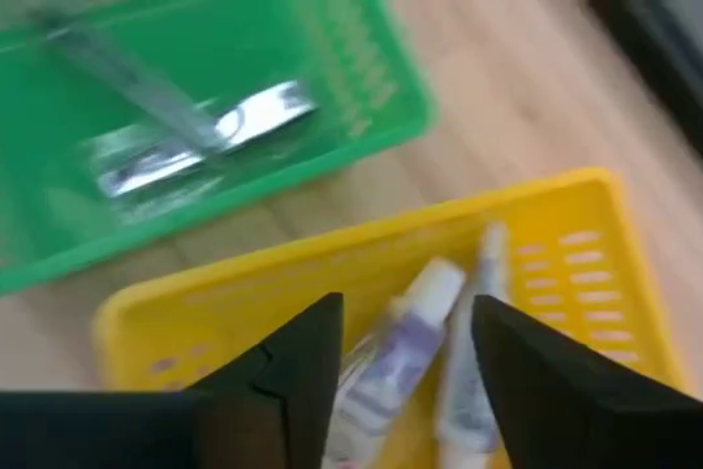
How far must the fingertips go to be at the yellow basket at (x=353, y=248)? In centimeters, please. 2.4 centimeters
